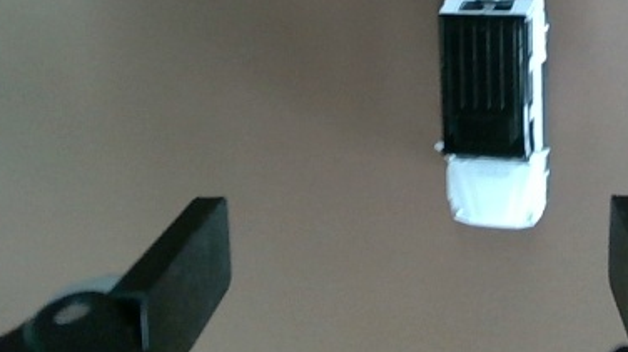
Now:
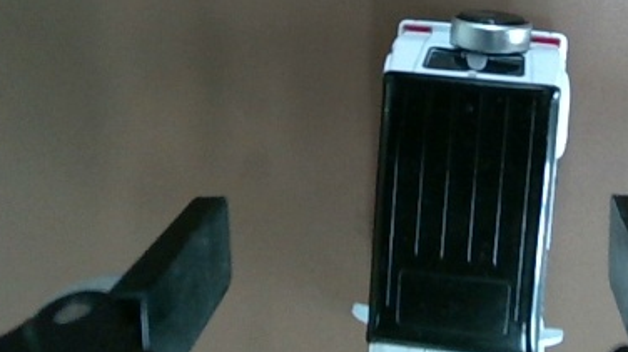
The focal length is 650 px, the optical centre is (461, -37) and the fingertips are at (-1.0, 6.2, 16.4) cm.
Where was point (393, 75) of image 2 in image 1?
[442, 16]
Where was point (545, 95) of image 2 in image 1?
[520, 19]
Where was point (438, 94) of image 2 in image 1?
[465, 23]
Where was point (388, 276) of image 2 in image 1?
[449, 119]
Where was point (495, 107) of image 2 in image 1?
[495, 27]
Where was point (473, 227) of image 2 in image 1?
[490, 92]
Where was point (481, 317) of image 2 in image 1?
[498, 135]
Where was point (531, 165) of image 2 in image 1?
[517, 57]
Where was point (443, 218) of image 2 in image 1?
[475, 89]
